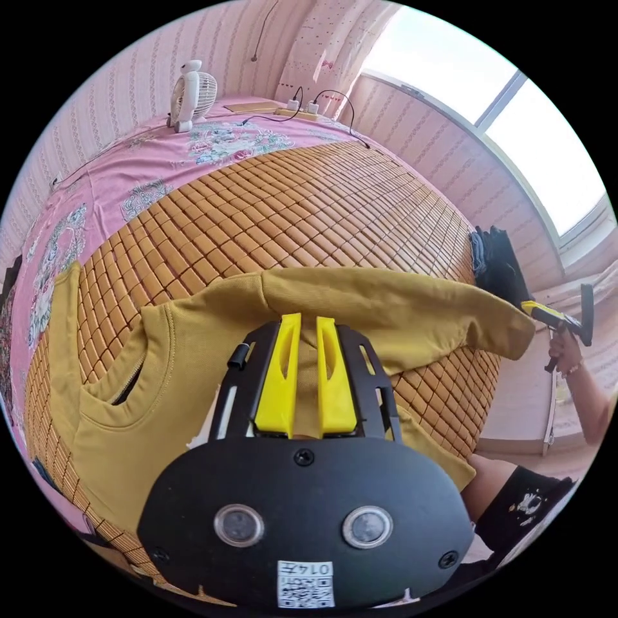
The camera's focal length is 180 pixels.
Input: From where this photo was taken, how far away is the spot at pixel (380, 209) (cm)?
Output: 34.5
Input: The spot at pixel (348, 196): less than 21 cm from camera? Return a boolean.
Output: false
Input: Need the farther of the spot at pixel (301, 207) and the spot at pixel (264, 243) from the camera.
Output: spot at pixel (301, 207)
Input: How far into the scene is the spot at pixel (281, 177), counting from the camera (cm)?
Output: 30.7
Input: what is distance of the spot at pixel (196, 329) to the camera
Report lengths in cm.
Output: 17.7
